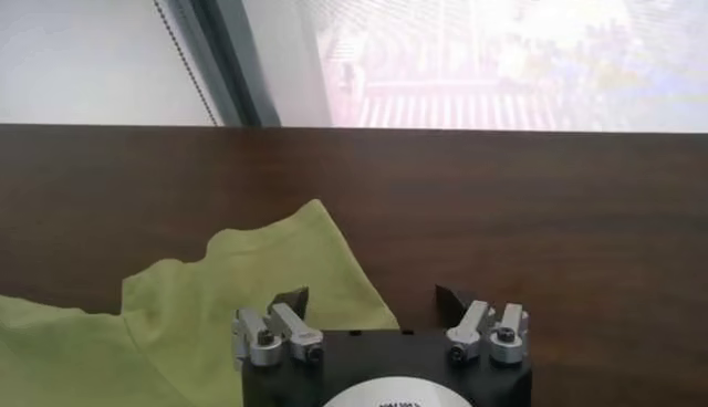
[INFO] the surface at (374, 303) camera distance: 237 millimeters.
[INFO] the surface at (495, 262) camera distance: 249 millimeters.
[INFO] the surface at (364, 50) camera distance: 475 millimeters.
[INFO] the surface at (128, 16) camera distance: 490 millimeters.
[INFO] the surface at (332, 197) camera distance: 307 millimeters.
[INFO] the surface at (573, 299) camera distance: 226 millimeters.
